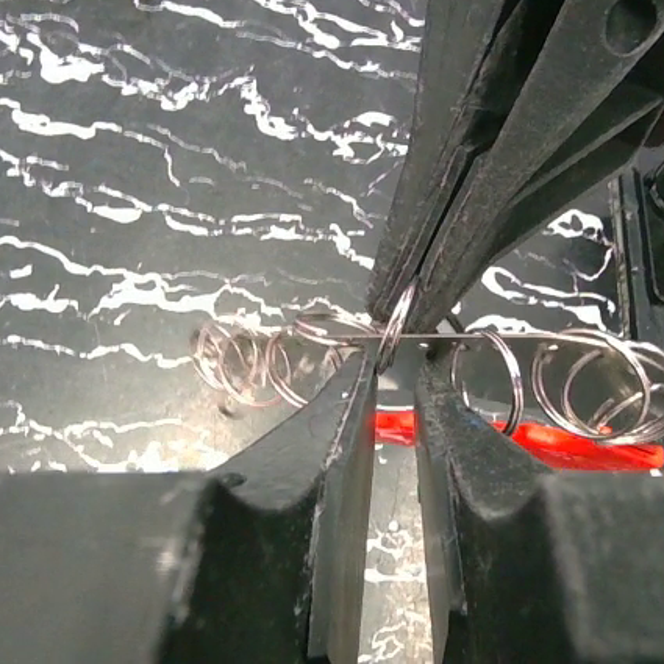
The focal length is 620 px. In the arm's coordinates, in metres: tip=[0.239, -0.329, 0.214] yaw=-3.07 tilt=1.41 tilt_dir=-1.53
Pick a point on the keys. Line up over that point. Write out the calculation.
Keys: at (399, 324)
Where the gripper would land: (309, 521)
Offset right in the picture: about -0.003 m
Offset up in the picture: about 0.004 m
Picture right, in the arm's axes = (cos(yaw), sin(yaw)) = (cos(-3.07), sin(-3.07)) = (-0.997, -0.072)
Picture up, in the arm's axes = (-sin(yaw), cos(yaw)) = (0.072, -0.997)
Move = offset right * picture right + offset up * picture up = -0.003 * (-0.997, -0.072) + 0.004 * (0.072, -0.997) = (0.003, -0.004) m
Goal = tip + move = (0.239, -0.329) + (0.003, -0.004) = (0.242, -0.333) m
Length of the move = sqrt(0.003^2 + (-0.004)^2) = 0.005 m
Lined up before the move (within 0.02 m)? 0.005 < 0.02, so yes
